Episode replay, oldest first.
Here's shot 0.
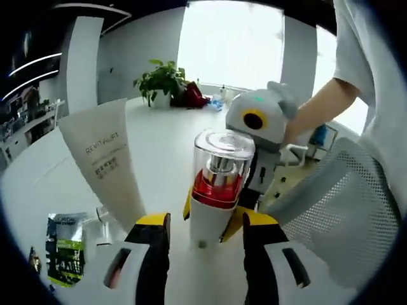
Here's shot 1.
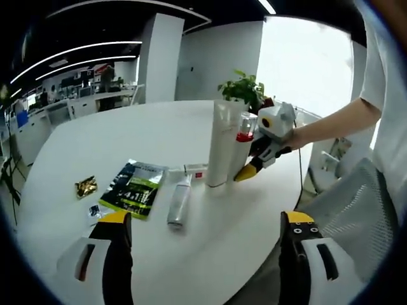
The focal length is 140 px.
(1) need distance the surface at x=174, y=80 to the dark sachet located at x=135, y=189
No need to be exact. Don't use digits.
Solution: Three hundred five centimetres
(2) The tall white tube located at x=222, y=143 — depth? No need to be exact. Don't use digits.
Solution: Twenty-one centimetres
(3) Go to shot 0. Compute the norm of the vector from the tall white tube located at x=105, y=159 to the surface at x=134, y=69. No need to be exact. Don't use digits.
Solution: Two hundred ninety-seven centimetres
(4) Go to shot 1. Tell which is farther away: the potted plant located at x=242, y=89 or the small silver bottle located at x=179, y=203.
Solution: The potted plant
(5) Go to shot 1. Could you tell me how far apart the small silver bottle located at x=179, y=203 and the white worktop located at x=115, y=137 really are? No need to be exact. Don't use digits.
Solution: Forty-two centimetres
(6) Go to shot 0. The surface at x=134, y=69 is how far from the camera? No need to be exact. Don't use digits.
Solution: Two hundred nine centimetres
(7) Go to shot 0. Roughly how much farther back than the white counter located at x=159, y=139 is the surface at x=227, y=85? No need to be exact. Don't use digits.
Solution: One hundred sixty-one centimetres
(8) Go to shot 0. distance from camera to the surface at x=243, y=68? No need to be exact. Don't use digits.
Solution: One hundred eighty-five centimetres
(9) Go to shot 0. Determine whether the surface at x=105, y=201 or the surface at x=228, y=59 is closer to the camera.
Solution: The surface at x=105, y=201
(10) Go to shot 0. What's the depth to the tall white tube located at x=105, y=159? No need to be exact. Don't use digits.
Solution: Eight centimetres
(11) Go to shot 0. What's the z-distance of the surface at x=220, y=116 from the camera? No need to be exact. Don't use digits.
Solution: Seventy-six centimetres
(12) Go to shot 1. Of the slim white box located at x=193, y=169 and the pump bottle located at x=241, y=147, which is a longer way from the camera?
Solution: The slim white box
